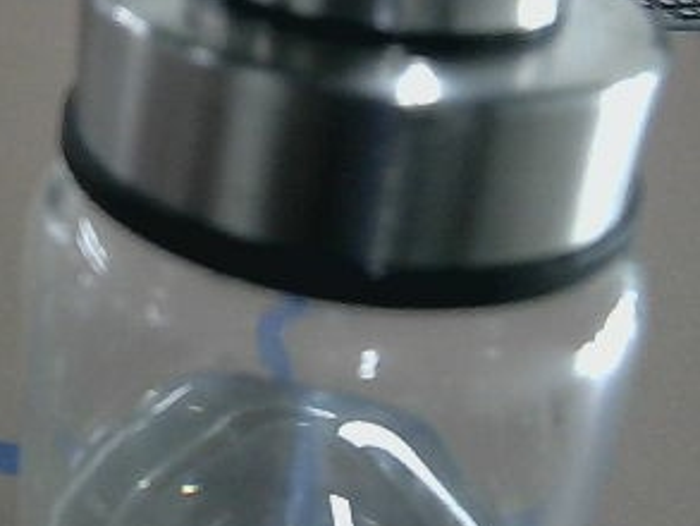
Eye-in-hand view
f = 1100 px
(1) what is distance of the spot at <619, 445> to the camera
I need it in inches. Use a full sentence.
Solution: The estimated depth of the spot at <619, 445> from the camera is 12.5 in.
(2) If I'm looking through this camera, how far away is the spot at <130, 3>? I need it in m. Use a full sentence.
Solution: The distance from the camera to the spot at <130, 3> is 0.085 m.
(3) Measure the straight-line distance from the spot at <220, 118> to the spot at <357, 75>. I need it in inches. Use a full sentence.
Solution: The straight-line distance between the spot at <220, 118> and the spot at <357, 75> is 0.4 in.
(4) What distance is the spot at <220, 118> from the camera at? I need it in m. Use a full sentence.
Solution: In camera coordinates, the spot at <220, 118> has a depth of 0.083 m.
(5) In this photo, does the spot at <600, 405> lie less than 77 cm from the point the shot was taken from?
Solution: yes
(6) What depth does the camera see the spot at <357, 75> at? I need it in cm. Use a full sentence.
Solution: The spot at <357, 75> appears at a camera distance of 8.2 cm.
